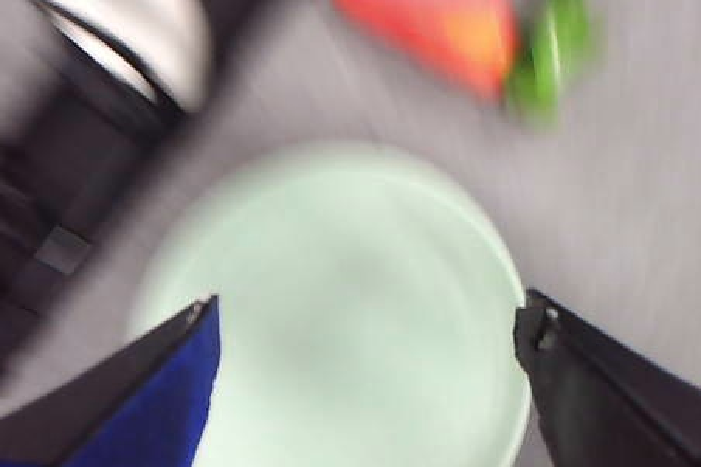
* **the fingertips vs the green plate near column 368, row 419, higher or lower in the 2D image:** higher
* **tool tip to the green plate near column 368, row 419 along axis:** 0.16m
